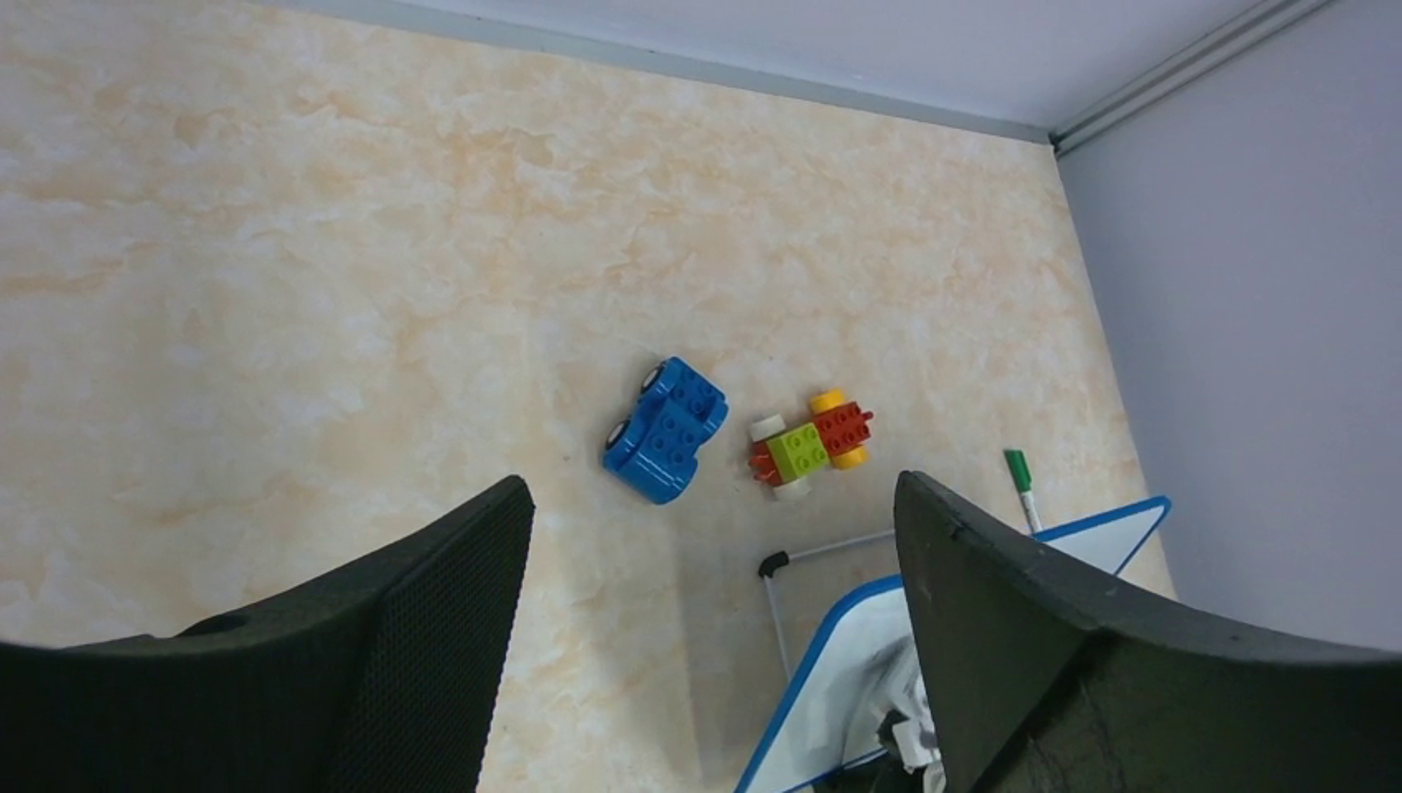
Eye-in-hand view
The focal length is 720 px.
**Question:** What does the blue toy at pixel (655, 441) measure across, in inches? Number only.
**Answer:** 2.0

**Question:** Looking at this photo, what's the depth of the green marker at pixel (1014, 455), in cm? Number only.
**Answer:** 67.9

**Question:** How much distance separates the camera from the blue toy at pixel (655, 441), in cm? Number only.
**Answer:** 46.1

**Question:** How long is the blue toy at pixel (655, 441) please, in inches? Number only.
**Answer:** 3.6

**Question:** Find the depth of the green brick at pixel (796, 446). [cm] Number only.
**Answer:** 50.2

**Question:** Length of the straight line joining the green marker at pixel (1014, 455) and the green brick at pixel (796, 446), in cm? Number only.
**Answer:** 29.0

